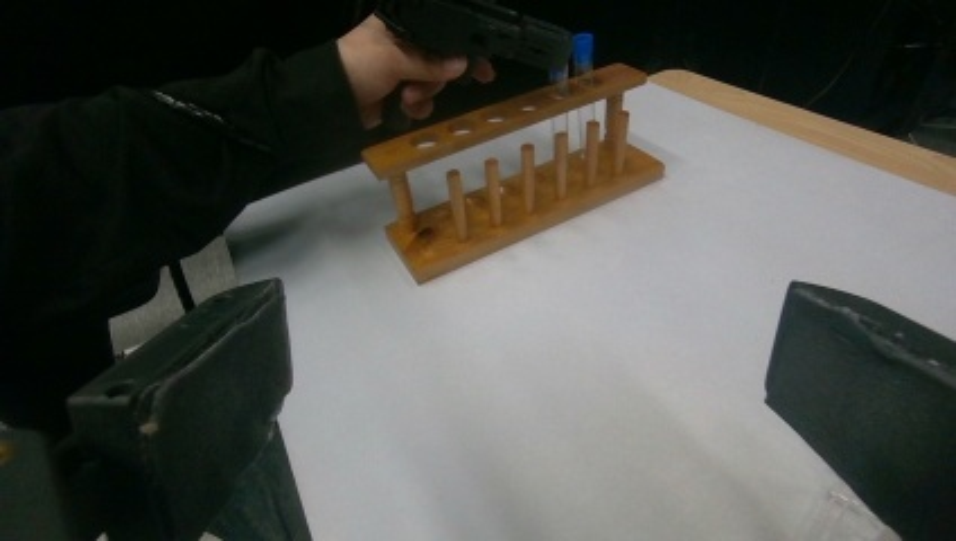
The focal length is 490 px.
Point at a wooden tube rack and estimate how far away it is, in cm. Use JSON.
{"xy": [447, 235], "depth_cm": 38.3}
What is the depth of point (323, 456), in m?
0.27
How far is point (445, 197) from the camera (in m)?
0.45
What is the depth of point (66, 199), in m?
0.30
